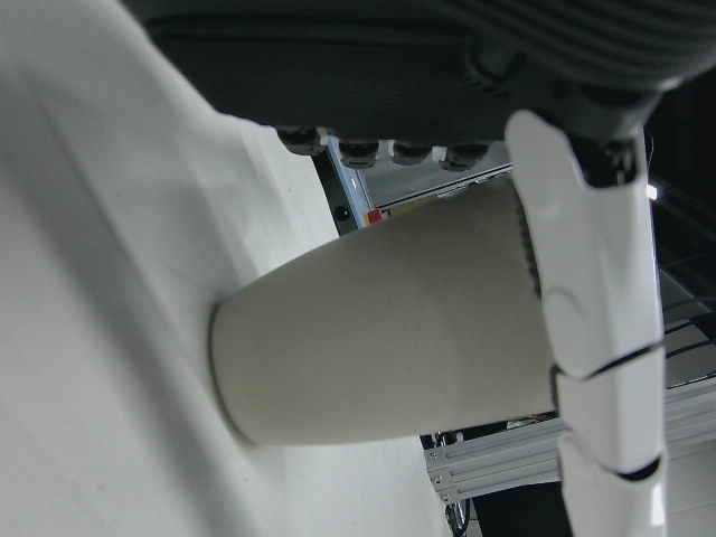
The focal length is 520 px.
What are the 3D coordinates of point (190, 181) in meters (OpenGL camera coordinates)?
(-0.062, 0.031, -0.191)

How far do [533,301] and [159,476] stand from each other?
10.0cm

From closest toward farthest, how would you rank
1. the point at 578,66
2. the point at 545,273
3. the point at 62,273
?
1. the point at 578,66
2. the point at 545,273
3. the point at 62,273

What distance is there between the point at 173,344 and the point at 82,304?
3.6 centimetres

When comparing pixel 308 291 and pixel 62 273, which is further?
pixel 308 291

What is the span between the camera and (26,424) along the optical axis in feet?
0.300

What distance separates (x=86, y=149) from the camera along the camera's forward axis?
0.133m

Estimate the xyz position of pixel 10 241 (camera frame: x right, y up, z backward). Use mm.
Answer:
(-67, 5, -100)

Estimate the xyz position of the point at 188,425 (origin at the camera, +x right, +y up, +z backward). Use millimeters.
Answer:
(-47, -44, -142)

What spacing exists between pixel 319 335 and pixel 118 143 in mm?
80

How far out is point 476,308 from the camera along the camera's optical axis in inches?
5.17

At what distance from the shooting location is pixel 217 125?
0.785 ft

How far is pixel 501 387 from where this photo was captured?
13.3 centimetres

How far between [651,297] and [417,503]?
1.474 feet

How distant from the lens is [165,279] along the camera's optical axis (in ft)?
0.500

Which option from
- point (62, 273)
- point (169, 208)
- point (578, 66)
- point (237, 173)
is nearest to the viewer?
point (578, 66)

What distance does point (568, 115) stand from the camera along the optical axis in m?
0.072

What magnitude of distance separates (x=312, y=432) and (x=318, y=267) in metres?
0.051

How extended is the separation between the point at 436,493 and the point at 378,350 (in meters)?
0.528

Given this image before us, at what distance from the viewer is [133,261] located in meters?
0.139

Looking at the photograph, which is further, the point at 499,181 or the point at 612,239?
the point at 499,181

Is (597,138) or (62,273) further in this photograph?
(62,273)

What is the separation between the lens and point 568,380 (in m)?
0.096
